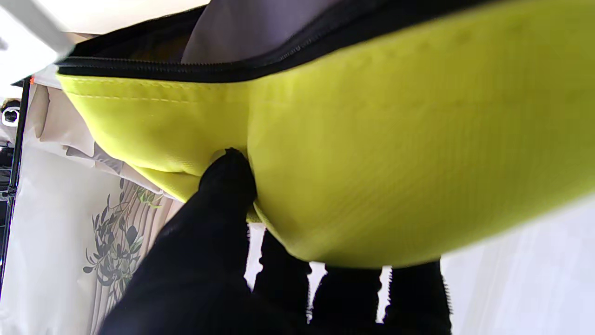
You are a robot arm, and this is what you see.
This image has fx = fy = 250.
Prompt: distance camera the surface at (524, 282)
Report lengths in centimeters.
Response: approx. 41.9 centimeters

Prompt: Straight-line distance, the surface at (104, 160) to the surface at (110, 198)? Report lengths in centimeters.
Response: approx. 12.3 centimeters

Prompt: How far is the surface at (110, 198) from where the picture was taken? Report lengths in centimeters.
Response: approx. 74.9 centimeters

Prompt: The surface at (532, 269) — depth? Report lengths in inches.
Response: approx. 16.4 inches

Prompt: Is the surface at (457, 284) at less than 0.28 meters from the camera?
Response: no

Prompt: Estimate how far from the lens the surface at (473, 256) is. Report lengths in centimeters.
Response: approx. 44.4 centimeters

